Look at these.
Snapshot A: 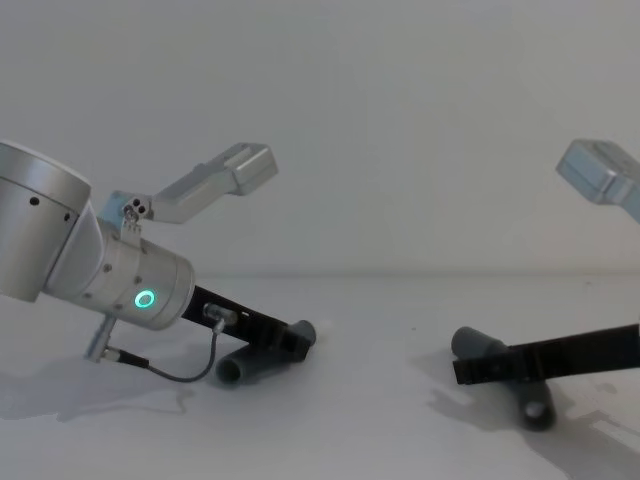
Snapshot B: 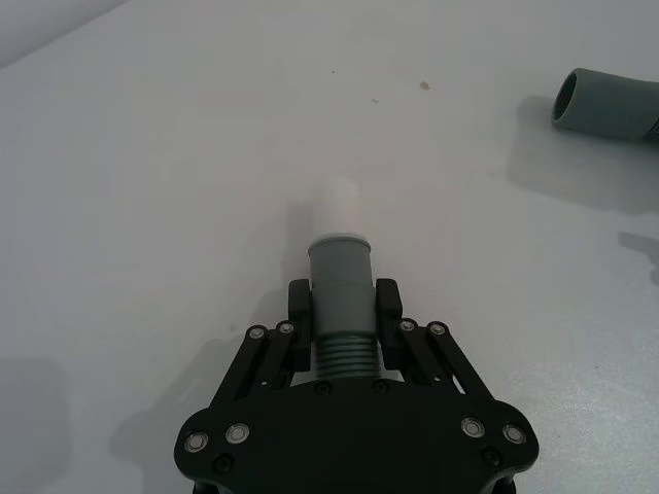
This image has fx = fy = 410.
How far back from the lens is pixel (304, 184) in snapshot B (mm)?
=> 198 mm
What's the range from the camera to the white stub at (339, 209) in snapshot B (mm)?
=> 162 mm
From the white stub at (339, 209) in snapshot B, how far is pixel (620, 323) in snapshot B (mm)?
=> 131 mm
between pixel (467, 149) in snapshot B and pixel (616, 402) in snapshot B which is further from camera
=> pixel (467, 149) in snapshot B
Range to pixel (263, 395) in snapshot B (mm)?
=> 105 mm
